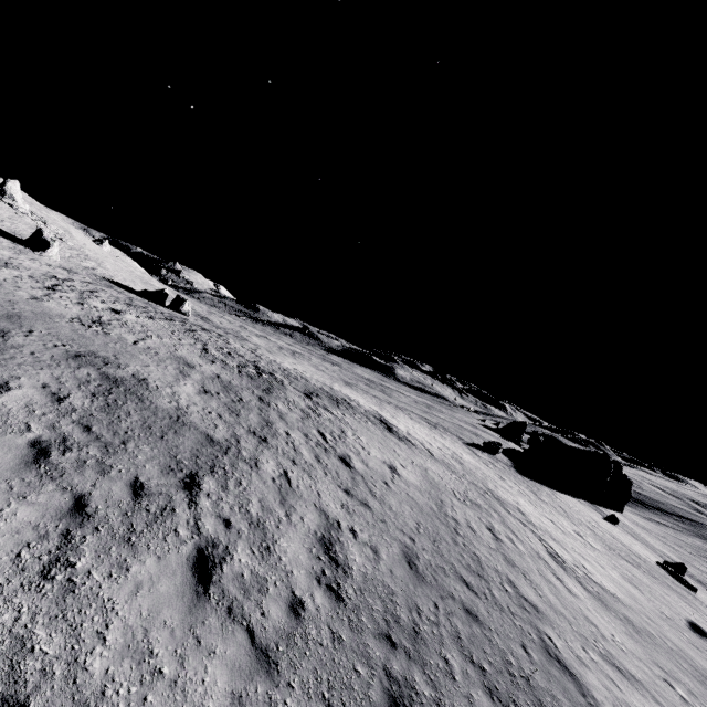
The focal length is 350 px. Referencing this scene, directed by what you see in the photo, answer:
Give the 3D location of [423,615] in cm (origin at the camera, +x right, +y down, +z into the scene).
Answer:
(162, 607, 817)

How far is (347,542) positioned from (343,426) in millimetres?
9607

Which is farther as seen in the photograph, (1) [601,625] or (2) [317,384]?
(2) [317,384]

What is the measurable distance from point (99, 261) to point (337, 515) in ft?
190

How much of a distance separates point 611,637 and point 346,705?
11.9 metres

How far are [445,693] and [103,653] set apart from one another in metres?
5.91

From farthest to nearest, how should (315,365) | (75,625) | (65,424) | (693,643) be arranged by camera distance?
(315,365), (693,643), (65,424), (75,625)

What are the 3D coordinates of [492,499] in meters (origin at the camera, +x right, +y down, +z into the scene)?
(7.91, 8.35, 20.16)

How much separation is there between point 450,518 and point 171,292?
79.7 meters

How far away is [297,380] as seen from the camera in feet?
86.3

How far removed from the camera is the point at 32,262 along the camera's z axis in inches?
1035

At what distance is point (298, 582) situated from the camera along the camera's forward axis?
7.36 metres

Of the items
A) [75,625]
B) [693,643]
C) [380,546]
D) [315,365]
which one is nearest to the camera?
[75,625]

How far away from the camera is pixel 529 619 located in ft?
33.2

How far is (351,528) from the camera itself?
9.95 m

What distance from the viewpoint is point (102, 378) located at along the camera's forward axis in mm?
11023

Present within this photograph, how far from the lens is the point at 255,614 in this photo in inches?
247

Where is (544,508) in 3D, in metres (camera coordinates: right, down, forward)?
(14.35, 11.69, 26.62)

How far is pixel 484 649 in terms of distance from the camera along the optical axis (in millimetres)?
8125

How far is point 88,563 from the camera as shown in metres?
5.60

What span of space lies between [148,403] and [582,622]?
15.9m

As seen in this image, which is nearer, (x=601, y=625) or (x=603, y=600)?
(x=601, y=625)
